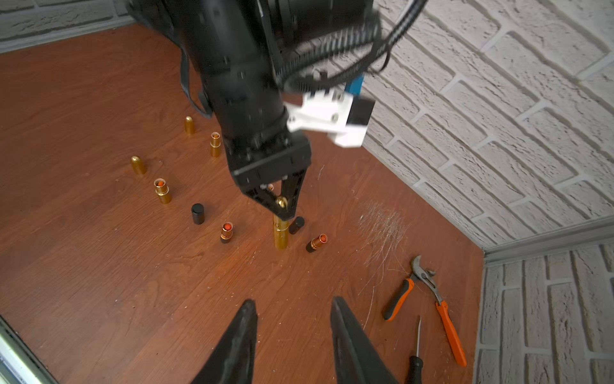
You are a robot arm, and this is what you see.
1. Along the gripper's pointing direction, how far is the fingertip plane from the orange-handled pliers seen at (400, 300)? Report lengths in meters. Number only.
0.240
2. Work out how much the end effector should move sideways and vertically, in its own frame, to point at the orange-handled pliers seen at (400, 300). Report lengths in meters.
0.208 right, 0.298 down
